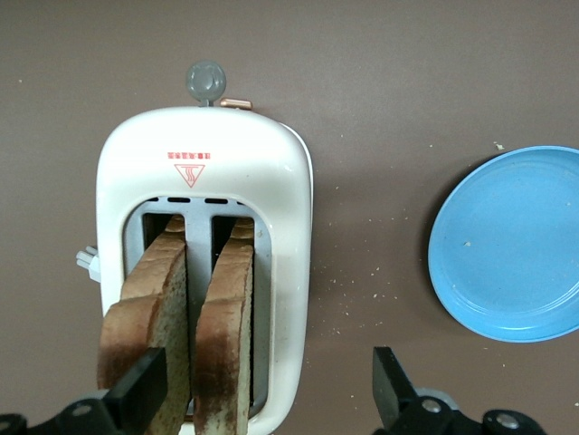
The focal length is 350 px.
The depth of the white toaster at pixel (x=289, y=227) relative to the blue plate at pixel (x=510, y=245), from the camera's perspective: closer.
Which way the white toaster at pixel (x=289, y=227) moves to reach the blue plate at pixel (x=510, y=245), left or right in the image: right.
